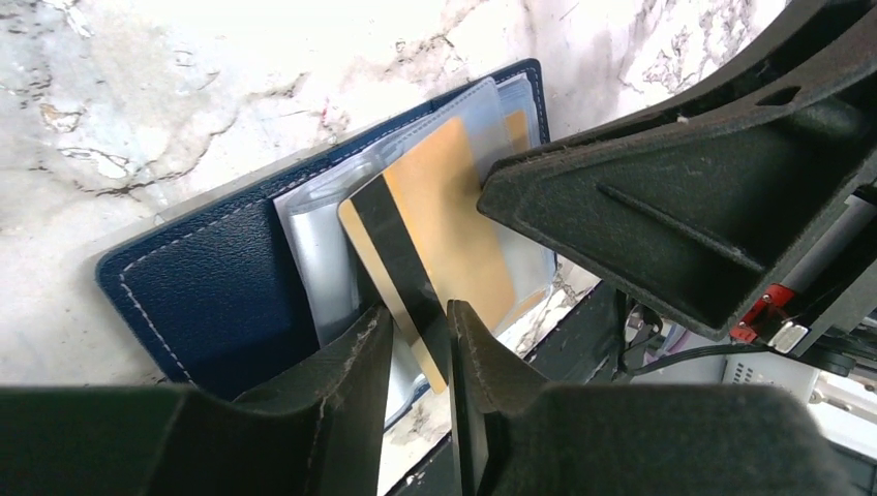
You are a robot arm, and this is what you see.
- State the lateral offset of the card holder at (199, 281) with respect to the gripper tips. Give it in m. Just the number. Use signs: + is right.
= -0.051
